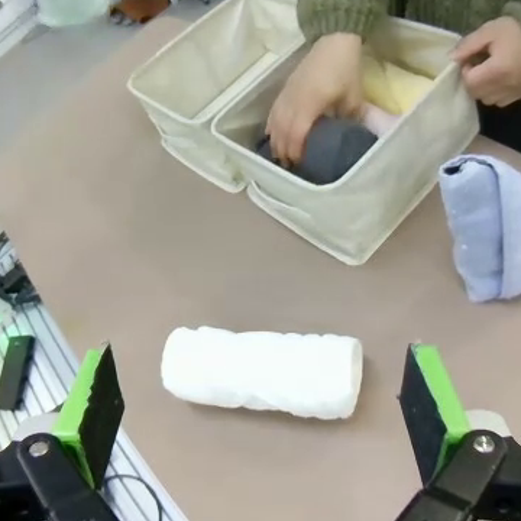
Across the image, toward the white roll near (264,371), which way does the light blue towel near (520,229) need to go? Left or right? left
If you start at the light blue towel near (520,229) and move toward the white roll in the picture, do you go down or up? down
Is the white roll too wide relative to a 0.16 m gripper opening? no
